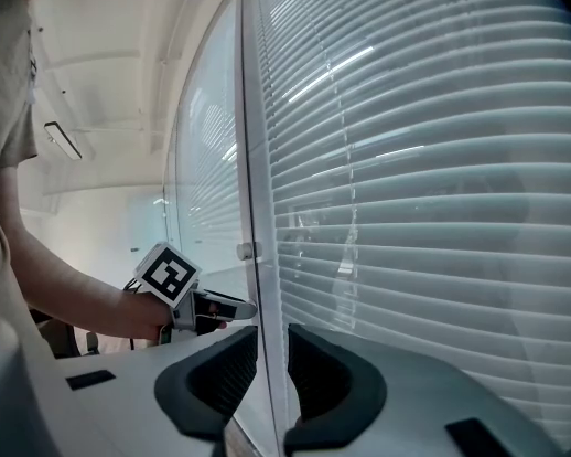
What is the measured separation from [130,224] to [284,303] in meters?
4.74

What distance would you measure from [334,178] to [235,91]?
0.981 ft

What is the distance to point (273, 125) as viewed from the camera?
0.27 metres

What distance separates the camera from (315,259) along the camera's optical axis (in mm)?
231

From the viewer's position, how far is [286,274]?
0.28 meters

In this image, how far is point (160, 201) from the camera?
366.1 cm

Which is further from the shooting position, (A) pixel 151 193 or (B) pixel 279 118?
(A) pixel 151 193

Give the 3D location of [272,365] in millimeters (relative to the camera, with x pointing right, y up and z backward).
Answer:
(-23, -289, -284)

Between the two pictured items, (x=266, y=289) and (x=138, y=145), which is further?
(x=138, y=145)

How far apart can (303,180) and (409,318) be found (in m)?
0.21

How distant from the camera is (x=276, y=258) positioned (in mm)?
289

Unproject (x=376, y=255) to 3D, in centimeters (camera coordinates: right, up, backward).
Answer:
(9.8, -2.8, -16.6)

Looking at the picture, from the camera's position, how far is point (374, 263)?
0.553 feet

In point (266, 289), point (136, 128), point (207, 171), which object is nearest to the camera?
point (266, 289)

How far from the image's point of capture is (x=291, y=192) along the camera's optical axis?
0.26 meters

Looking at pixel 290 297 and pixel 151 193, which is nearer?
pixel 290 297

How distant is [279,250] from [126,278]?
15.633ft

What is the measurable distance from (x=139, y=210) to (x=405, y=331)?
496.0cm

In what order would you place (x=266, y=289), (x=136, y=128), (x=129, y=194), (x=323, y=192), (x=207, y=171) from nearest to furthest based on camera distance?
1. (x=323, y=192)
2. (x=266, y=289)
3. (x=207, y=171)
4. (x=136, y=128)
5. (x=129, y=194)

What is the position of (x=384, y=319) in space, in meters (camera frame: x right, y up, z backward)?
(0.112, -0.099, -0.157)

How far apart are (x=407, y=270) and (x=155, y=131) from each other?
3.93 metres

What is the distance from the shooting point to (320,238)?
223mm

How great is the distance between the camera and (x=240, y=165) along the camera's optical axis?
293 millimetres
